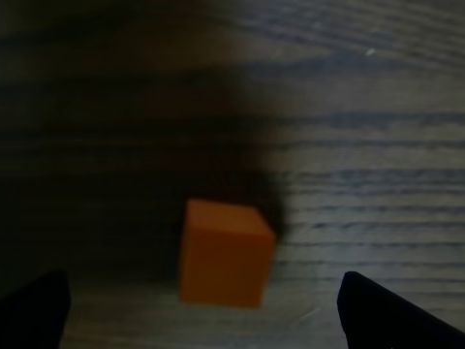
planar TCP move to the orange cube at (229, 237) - right: 0.8 centimetres / up: 1.7 centimetres
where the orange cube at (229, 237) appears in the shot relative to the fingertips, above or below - above
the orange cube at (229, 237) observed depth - 9.3 centimetres
